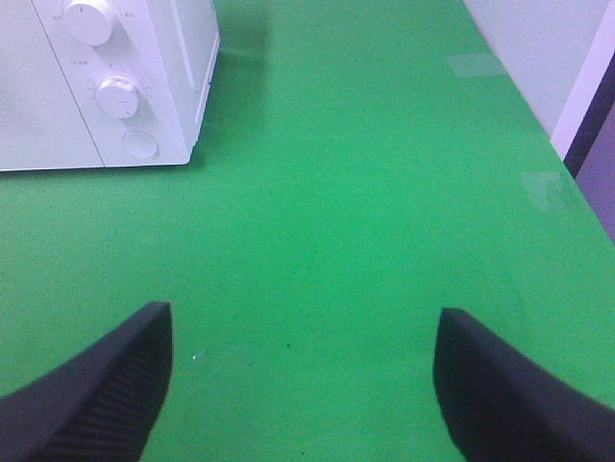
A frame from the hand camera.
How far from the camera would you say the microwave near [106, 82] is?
0.438 meters
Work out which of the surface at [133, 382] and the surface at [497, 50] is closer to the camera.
the surface at [133, 382]
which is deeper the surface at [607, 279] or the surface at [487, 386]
the surface at [607, 279]
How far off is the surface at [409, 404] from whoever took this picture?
0.354 meters
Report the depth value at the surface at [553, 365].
0.371 meters
